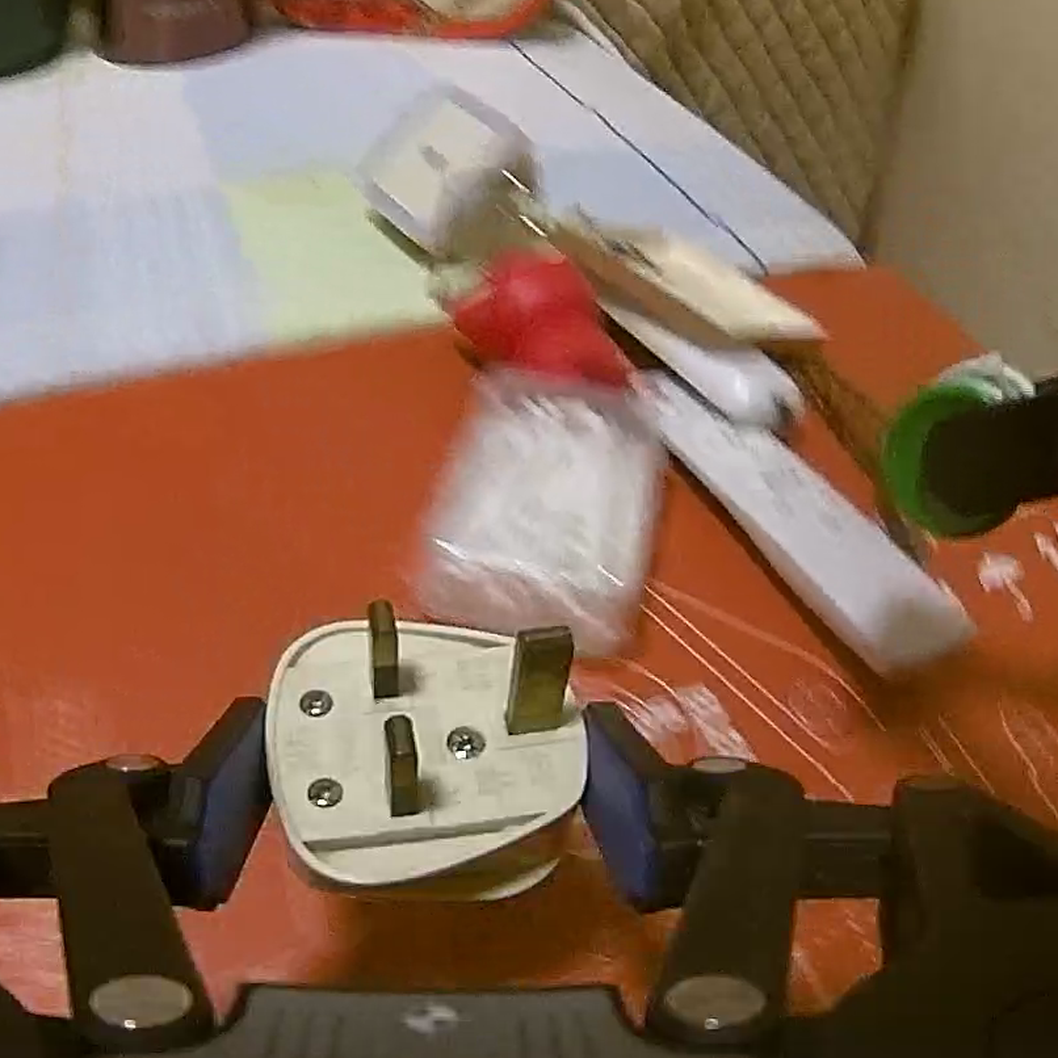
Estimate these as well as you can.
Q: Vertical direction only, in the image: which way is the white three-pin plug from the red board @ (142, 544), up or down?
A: down
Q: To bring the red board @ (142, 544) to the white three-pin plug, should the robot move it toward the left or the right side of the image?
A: right
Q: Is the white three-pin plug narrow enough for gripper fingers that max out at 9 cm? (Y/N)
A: Y
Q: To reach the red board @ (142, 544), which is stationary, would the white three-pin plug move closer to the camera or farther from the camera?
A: farther
